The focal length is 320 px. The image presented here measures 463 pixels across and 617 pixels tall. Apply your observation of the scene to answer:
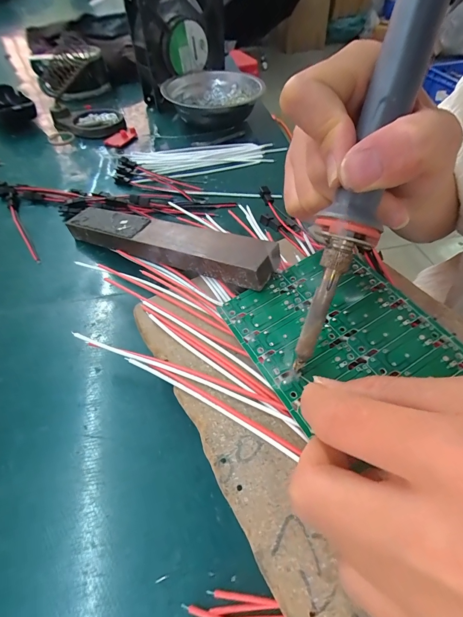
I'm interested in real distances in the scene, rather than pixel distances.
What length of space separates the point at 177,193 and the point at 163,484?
0.26 metres

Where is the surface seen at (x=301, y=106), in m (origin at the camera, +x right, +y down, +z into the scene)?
(0.028, -0.081, 0.127)

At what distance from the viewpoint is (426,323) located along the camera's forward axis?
168mm

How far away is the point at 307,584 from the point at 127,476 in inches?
3.78

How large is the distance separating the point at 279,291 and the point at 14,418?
0.17 metres

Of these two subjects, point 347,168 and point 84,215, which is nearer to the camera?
point 347,168

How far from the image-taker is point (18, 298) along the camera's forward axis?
0.24 meters

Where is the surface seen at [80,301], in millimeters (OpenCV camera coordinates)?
(-113, -6, 237)

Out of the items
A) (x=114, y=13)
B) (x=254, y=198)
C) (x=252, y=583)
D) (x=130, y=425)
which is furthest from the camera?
(x=114, y=13)

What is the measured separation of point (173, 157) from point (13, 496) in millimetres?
333

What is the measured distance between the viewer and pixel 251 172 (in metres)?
0.35

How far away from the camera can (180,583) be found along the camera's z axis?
0.459 ft

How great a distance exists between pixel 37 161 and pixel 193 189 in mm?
193

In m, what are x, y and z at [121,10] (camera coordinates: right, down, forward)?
(-0.234, -0.635, 0.677)

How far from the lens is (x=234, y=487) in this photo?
0.456ft

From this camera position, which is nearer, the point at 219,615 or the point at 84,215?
the point at 219,615

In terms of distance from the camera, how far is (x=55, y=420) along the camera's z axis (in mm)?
185

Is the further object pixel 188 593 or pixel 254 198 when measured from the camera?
pixel 254 198

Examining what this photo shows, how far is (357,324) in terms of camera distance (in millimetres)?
171

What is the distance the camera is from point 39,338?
0.22 m

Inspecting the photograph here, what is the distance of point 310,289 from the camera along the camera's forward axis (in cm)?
18.6

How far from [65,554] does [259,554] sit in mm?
91

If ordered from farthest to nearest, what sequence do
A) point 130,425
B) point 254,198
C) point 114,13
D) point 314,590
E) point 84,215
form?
point 114,13, point 254,198, point 84,215, point 130,425, point 314,590
